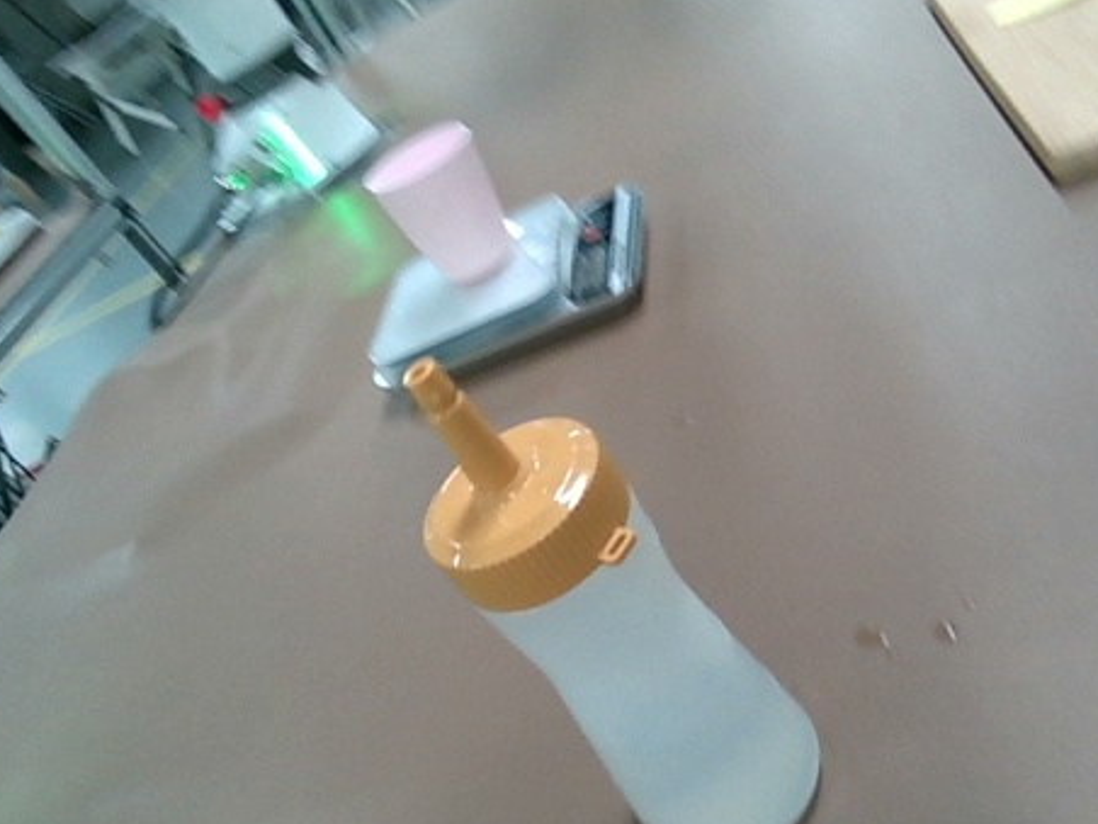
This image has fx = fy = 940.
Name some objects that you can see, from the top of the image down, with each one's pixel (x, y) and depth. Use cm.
- pink plastic cup: [436, 183]; 59.8 cm
- silver digital scale: [574, 268]; 63.5 cm

